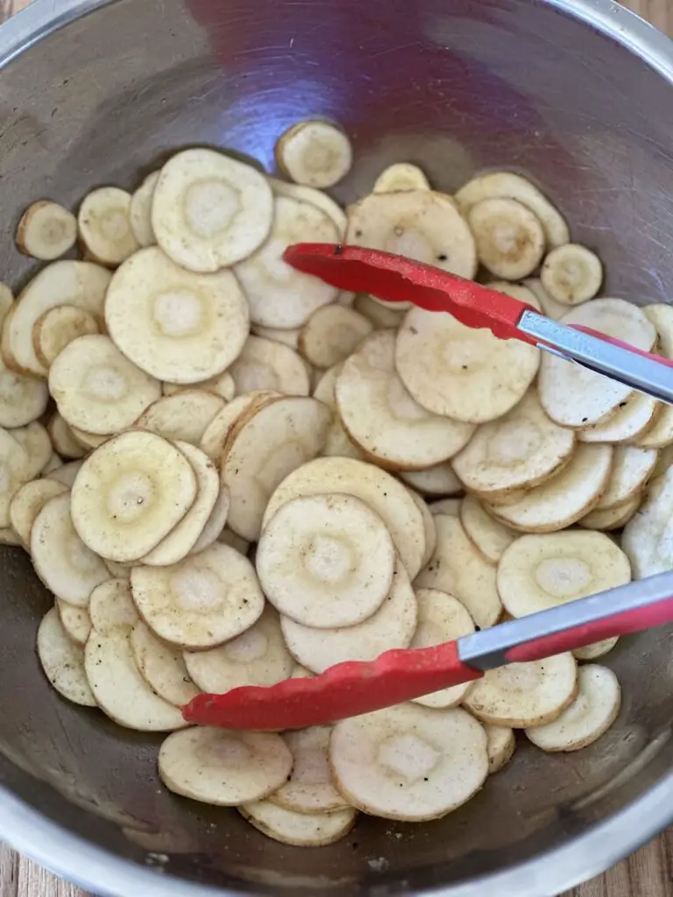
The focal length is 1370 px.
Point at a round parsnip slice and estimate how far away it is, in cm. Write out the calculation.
Location: (368, 493)
Opposite edges: (293, 472), (423, 529)
Apparent span = sqrt((423 - 293)**2 + (529 - 472)**2) = 142 px
Actual span ~ 4.5 cm
Depth = focal length * actual span / apparent span = 1370 * 4.5 / 142 = 43.4 cm
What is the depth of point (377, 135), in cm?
47.1
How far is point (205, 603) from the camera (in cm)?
41.4
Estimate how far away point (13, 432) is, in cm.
43.6
